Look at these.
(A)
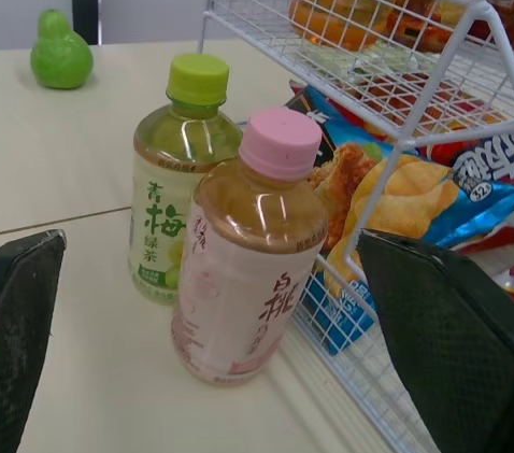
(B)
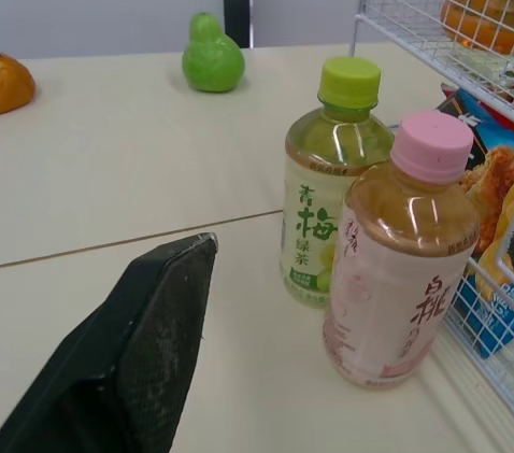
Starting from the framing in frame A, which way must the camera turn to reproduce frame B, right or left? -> left
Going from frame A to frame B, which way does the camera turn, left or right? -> left
